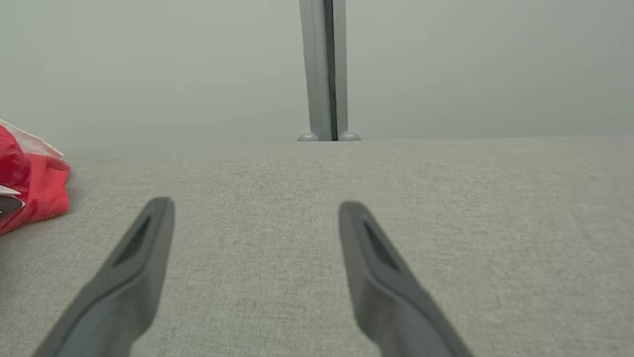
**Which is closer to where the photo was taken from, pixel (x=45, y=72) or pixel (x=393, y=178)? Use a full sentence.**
Of pixel (x=45, y=72) and pixel (x=393, y=178), the camera is closer to pixel (x=393, y=178).

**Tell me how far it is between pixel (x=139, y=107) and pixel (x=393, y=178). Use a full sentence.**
distance from pixel (x=139, y=107) to pixel (x=393, y=178) is roughly 22.1 inches

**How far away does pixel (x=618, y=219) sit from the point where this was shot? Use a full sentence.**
The distance between the camera and pixel (x=618, y=219) comes out to 10.9 inches.

